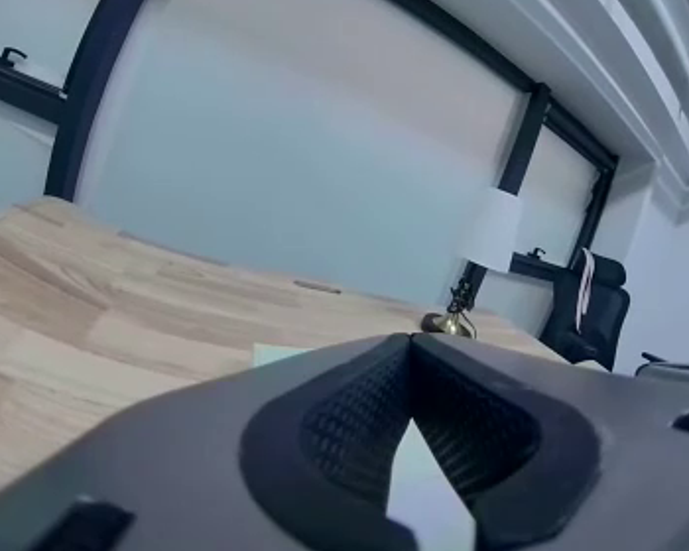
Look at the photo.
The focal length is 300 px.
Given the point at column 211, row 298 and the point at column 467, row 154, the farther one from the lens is the point at column 467, row 154.
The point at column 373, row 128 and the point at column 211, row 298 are 31 inches apart.
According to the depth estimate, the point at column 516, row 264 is 53 inches from the camera.
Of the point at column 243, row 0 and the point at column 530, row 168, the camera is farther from the point at column 530, row 168.
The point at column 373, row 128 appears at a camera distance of 38 inches.
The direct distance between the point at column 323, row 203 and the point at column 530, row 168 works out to 39 inches.
